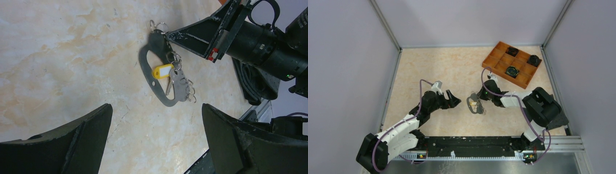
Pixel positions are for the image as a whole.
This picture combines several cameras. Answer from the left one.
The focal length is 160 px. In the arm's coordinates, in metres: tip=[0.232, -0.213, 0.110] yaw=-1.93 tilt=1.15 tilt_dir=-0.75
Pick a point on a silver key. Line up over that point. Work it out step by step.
Silver key: at (172, 77)
Where the gripper would land: (112, 107)
Error right in the image ~ 0.114 m
Error up in the image ~ 0.057 m
Image right, in the arm's axes = (cos(yaw), sin(yaw)) = (cos(-1.93), sin(-1.93)) = (-0.352, -0.936)
Image up, in the arm's axes = (-sin(yaw), cos(yaw)) = (0.936, -0.352)
Move = error right * image right + error up * image up = 0.114 * (-0.352, -0.936) + 0.057 * (0.936, -0.352) = (0.013, -0.127) m
Goal = tip + move = (0.232, -0.213) + (0.013, -0.127) = (0.245, -0.340) m
Length of the move = sqrt(0.013**2 + (-0.127)**2) = 0.128 m
Lined up before moving (within 0.02 m)? 0.128 >= 0.02, so no
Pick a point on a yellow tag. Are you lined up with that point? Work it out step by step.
Yellow tag: at (162, 71)
Where the gripper would land: (112, 107)
Error right in the image ~ 0.088 m
Error up in the image ~ 0.064 m
Image right, in the arm's axes = (cos(yaw), sin(yaw)) = (cos(-1.93), sin(-1.93)) = (-0.352, -0.936)
Image up, in the arm's axes = (-sin(yaw), cos(yaw)) = (0.936, -0.352)
Move = error right * image right + error up * image up = 0.088 * (-0.352, -0.936) + 0.064 * (0.936, -0.352) = (0.029, -0.105) m
Goal = tip + move = (0.232, -0.213) + (0.029, -0.105) = (0.261, -0.318) m
Length of the move = sqrt(0.029**2 + (-0.105)**2) = 0.109 m
Lined up (within 0.02 m)? 0.109 >= 0.02, so no
